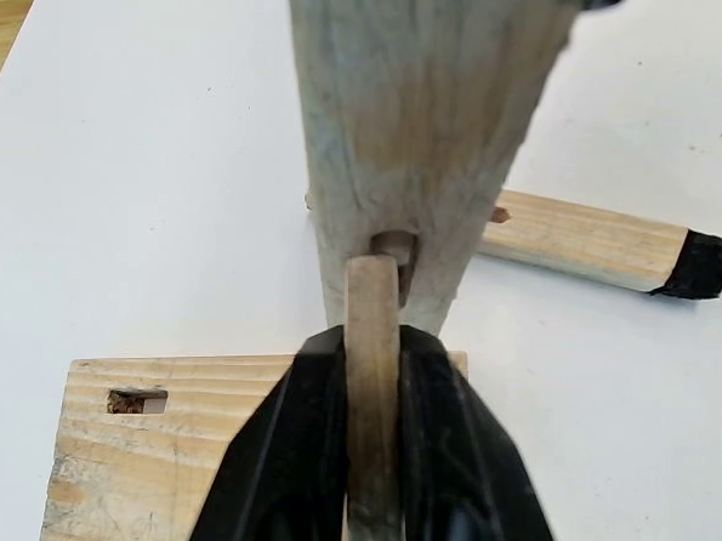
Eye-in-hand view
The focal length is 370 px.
Relative to the camera, the round crossbar at (374, 300) sits at a depth of 7.9 cm.
The picture puts pixel (159, 425) at a depth of 17.1 cm.
Pixel (152, 438) is at a depth of 16.9 cm.
Pixel (98, 163) lies at a distance from the round crossbar at (374, 300) of about 31.5 cm.
The range from the camera to pixel (432, 341) is 7.9 cm.
